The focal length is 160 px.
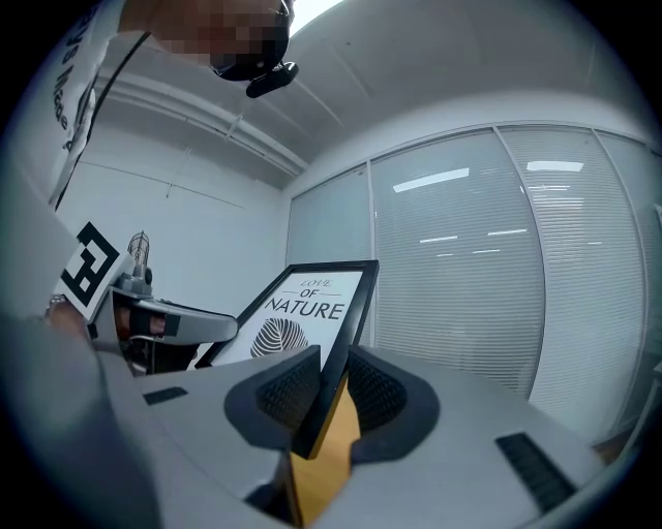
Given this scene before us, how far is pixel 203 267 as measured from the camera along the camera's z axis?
51.64 inches

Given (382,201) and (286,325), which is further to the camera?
(382,201)

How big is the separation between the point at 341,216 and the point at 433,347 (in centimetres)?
127.6

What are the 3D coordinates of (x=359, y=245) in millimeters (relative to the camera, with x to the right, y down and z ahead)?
(217, -168, 1263)

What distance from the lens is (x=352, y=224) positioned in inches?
52.65

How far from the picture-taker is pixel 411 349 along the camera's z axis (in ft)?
2.972

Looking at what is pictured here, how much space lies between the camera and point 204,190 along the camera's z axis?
4.378 ft

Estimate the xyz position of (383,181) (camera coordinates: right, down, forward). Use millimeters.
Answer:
(426, -719, 1202)

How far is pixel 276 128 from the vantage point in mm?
1790

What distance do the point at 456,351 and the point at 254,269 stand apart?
79.05 inches

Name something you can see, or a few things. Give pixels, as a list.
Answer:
- glazed partition (498, 270)

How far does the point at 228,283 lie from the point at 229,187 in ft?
3.729

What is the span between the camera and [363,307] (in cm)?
13.6

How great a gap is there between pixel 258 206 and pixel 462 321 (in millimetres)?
2338

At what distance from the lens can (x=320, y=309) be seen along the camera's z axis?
0.143 metres

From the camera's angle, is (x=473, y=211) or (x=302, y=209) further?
(x=302, y=209)

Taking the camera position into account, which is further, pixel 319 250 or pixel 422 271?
pixel 319 250

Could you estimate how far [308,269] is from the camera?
19.4 cm
